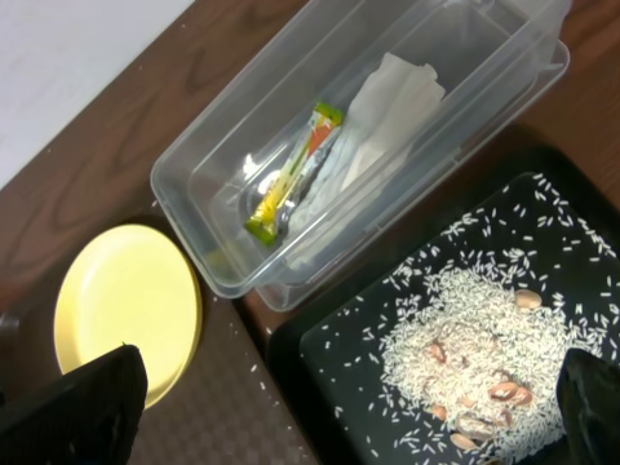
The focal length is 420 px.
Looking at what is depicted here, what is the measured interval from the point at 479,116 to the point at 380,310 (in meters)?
0.172

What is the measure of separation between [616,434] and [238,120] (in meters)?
0.322

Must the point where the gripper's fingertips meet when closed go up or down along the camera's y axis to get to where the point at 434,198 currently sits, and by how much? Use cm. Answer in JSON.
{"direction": "up", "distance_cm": 6.3}

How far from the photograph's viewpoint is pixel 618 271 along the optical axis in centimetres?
27.5

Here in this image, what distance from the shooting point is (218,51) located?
0.465 meters

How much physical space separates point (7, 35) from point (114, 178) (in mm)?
165

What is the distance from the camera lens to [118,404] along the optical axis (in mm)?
90

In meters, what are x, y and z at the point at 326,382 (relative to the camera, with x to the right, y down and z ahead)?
(0.014, 0.127, 0.355)

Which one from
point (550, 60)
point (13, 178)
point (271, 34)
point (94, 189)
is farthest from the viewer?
point (13, 178)

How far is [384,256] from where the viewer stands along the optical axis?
347 mm

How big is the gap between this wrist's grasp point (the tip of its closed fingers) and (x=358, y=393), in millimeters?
267

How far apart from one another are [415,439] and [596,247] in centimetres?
19.7

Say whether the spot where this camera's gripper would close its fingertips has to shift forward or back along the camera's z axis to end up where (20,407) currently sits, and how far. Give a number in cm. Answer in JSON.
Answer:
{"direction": "back", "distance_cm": 2.5}

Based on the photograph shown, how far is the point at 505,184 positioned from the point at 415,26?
0.163 m

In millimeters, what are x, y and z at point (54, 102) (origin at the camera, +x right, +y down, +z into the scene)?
(-299, -153, 518)

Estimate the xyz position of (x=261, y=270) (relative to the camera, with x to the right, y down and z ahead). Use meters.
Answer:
(-0.032, 0.026, 0.286)

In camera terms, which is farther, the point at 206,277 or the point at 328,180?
the point at 328,180

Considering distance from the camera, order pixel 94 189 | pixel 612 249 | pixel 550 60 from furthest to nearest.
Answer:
1. pixel 94 189
2. pixel 550 60
3. pixel 612 249

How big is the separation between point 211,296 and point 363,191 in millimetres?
200

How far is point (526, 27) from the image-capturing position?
234 millimetres

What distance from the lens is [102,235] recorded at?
462 mm

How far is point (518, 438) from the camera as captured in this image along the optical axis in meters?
0.285

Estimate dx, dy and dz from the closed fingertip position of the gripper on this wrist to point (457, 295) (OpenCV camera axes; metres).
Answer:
(0.108, 0.015, 0.224)

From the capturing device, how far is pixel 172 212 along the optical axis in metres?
0.319

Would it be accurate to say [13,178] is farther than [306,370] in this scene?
Yes

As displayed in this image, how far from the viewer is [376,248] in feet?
1.152

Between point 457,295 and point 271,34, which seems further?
point 271,34
